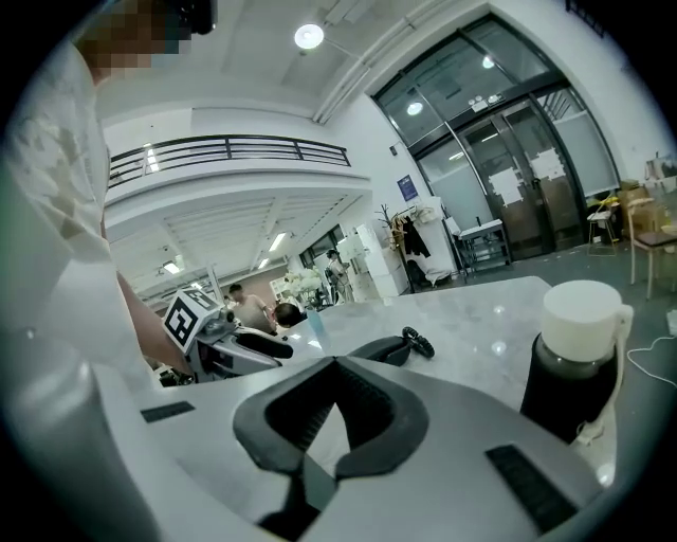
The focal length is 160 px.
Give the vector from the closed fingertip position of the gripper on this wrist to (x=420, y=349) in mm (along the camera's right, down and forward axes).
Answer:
(178, 105, 190)

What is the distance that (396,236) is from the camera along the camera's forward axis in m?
2.750

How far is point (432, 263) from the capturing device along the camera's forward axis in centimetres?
286.0

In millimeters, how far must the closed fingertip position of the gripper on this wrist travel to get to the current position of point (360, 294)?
3826

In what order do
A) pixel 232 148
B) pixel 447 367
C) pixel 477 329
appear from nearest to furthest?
pixel 447 367 → pixel 477 329 → pixel 232 148

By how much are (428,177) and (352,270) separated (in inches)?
103.29

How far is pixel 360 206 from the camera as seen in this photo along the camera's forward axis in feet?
11.946

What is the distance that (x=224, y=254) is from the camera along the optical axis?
378.3 cm

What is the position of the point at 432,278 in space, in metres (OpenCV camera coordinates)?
(1.679, 0.081, 2.643)

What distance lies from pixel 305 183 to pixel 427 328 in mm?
2734

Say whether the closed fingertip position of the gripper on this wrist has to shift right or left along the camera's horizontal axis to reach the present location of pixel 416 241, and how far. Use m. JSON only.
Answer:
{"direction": "right", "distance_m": 1.432}

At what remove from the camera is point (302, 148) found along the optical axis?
103.92 inches

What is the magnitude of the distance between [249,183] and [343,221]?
104.86 inches

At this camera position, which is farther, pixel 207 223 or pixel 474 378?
pixel 207 223

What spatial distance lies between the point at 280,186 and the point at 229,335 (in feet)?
8.294

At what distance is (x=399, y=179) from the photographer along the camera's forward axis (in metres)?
2.801

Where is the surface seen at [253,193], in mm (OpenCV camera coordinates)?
(-1229, -1171, 2004)

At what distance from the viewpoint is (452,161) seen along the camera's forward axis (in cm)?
221.6

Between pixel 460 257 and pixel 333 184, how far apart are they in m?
2.746

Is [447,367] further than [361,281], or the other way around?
[361,281]

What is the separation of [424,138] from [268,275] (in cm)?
524.9

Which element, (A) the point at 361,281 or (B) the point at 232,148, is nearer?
(B) the point at 232,148

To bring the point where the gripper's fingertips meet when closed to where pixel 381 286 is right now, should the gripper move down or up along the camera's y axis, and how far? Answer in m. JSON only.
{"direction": "down", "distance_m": 0.197}

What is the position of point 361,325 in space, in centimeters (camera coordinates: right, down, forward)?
(8.7, 19.7, 59.9)

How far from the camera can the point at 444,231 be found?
2656 millimetres

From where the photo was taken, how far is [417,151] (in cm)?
249.6

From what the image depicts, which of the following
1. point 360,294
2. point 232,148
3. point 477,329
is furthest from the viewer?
point 360,294
